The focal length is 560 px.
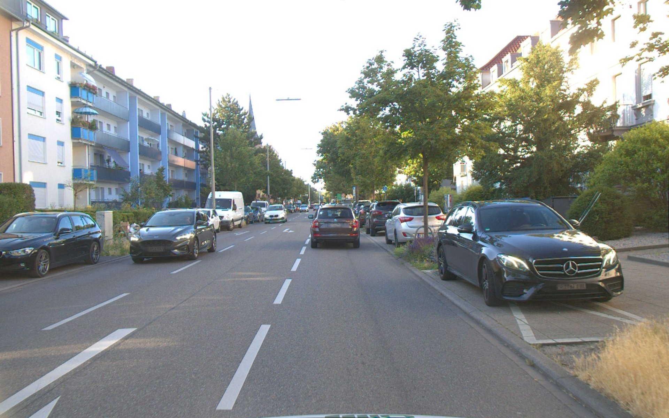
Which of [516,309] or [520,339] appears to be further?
[516,309]

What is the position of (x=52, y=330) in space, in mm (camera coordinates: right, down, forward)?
(-3679, 1524, 7207)

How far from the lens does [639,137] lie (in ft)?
61.0

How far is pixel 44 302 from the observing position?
31.7ft

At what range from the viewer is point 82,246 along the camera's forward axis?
15.0 meters

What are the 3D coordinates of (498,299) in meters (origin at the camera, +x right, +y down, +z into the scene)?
(2.26, 1.27, 7.99)

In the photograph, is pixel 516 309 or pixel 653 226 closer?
pixel 516 309

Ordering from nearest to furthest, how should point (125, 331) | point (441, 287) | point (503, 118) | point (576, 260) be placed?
point (125, 331)
point (576, 260)
point (441, 287)
point (503, 118)

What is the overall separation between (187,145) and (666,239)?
223ft

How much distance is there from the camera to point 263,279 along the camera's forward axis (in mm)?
11527

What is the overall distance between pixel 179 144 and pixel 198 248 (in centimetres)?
6008

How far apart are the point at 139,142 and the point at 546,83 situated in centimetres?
4639

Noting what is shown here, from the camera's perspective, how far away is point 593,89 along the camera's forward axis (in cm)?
3060

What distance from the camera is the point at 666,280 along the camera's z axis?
31.5ft

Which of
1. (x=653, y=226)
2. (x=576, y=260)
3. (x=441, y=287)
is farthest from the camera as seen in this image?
(x=653, y=226)

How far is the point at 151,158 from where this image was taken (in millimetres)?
60437

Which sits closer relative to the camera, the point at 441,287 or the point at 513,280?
the point at 513,280

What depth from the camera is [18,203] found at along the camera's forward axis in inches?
779

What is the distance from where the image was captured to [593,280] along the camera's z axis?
7454 millimetres

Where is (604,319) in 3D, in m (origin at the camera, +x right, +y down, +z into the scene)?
(3.29, 1.35, 6.99)

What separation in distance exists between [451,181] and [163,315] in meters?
59.1

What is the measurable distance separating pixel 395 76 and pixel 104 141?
36392 millimetres

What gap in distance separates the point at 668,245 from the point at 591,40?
10.4 meters
